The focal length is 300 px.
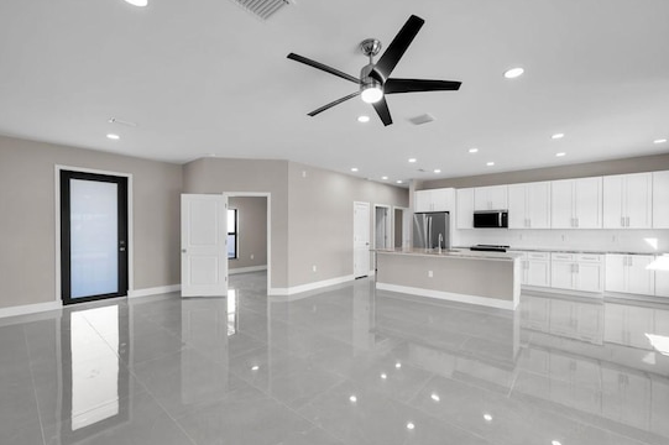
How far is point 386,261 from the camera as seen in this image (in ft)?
20.7

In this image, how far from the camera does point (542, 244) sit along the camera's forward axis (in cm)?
638

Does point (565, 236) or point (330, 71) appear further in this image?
point (565, 236)

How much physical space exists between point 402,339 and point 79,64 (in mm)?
4058

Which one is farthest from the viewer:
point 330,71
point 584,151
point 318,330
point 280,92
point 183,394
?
point 584,151

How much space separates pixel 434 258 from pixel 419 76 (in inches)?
150

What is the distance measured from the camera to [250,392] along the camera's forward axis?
243cm

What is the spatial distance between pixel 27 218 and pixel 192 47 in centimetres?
462

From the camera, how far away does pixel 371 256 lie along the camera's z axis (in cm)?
833

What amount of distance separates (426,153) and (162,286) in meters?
5.85

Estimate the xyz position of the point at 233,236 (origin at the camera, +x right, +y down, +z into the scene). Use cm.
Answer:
(-292, 43, 893)

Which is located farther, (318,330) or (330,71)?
(318,330)

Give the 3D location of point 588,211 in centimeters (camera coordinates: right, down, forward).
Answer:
(513, -21, 565)

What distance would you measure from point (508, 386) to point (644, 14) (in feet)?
9.20

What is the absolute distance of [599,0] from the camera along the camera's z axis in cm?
170

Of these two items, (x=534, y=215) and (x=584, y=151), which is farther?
(x=534, y=215)

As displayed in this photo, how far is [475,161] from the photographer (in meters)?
5.83

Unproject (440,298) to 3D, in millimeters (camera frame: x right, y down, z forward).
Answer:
(2015, 1428, 5411)

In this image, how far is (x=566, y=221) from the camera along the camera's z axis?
5875 mm

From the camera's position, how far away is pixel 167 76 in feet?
9.14

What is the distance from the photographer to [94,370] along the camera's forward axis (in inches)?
114

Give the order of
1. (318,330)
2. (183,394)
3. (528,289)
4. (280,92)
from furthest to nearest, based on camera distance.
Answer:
(528,289), (318,330), (280,92), (183,394)

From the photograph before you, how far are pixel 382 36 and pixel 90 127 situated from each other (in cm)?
423
